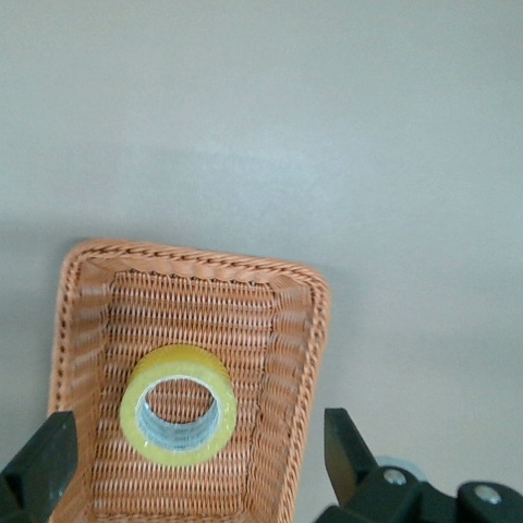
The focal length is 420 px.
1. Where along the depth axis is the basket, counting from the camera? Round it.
43 cm.
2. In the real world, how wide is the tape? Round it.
11 cm.
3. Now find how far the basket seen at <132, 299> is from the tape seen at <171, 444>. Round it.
15 cm.
